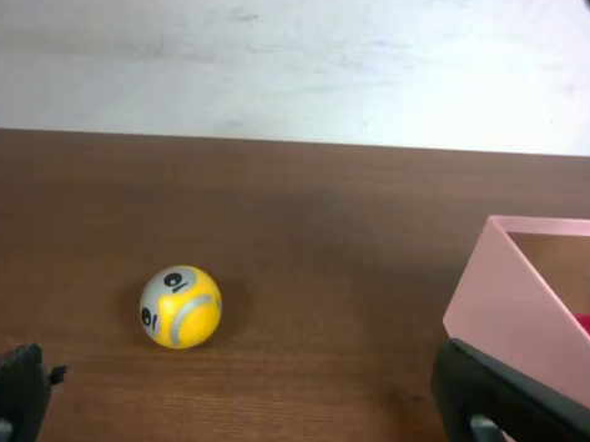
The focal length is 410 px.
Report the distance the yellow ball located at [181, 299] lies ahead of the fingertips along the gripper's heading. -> 15.2 cm
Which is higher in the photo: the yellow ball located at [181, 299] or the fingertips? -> the yellow ball located at [181, 299]
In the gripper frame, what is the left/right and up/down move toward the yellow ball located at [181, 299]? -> 4.3 cm left and 9.7 cm down
